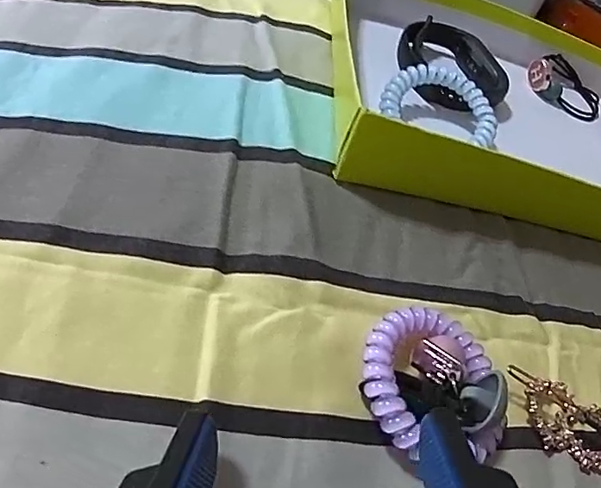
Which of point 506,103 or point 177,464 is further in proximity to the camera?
point 506,103

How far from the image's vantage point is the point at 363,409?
14.9cm

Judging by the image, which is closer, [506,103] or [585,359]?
[585,359]

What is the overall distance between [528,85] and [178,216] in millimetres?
232

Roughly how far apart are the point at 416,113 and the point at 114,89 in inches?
5.32

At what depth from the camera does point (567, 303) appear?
196 millimetres

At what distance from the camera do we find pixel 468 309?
181mm

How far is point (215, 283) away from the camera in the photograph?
0.163m

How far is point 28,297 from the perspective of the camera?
0.474 ft

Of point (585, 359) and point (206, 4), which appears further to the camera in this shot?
point (206, 4)

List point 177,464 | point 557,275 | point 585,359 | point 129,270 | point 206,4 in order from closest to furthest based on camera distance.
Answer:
1. point 177,464
2. point 129,270
3. point 585,359
4. point 557,275
5. point 206,4

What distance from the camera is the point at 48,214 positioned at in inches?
6.44

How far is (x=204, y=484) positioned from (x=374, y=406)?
54 mm

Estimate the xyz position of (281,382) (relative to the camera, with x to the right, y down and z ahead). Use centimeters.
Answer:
(-0.6, 3.9, 14.8)

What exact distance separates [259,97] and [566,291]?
153mm

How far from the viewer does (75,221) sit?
16.4cm

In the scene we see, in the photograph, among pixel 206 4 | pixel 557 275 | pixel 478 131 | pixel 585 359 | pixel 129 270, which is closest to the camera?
pixel 129 270

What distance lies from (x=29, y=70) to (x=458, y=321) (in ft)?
0.673

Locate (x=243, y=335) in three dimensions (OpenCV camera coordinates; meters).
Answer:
(-0.017, 0.027, 0.154)

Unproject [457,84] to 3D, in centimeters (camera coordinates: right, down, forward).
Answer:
(7.2, -7.5, 23.0)

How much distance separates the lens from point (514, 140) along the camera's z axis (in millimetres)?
249

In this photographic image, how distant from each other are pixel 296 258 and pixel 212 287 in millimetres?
31

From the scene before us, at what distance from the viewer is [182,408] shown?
0.449 ft
